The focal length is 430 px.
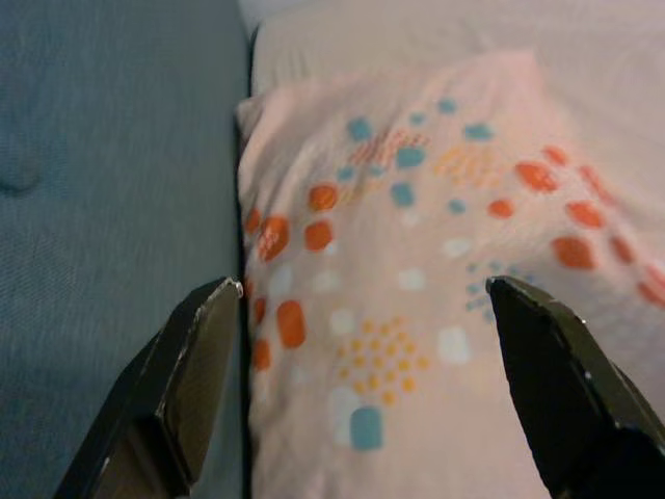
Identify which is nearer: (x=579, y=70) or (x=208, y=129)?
(x=208, y=129)

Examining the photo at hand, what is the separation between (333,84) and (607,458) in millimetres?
507

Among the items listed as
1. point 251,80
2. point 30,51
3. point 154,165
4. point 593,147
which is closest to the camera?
point 30,51

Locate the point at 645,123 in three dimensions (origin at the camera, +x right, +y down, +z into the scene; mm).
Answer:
(391, -161, 537)

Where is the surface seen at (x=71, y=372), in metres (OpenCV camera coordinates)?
(-0.092, 0.042, 0.147)

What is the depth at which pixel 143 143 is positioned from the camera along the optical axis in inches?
9.37

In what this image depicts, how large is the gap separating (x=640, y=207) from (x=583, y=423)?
1.670 feet

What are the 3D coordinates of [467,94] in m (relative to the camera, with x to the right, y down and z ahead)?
(0.134, -0.161, 0.437)

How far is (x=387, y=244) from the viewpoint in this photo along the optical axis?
12.95 inches

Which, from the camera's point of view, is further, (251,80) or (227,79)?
(251,80)

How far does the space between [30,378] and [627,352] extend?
1.030 ft

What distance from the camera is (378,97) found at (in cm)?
45.7

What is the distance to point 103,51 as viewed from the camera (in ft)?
0.69

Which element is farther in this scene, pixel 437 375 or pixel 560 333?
pixel 437 375

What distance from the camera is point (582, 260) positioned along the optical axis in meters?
0.31

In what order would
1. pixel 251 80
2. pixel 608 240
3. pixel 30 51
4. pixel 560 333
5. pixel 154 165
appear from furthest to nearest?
pixel 251 80
pixel 608 240
pixel 154 165
pixel 30 51
pixel 560 333

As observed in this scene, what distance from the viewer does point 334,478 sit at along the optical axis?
25.8cm

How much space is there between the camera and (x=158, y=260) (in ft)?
0.76

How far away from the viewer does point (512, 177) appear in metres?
0.36

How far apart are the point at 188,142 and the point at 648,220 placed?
0.48 m

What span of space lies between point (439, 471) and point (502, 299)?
0.19 m

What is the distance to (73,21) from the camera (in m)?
0.19

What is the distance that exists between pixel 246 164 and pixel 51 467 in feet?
1.22
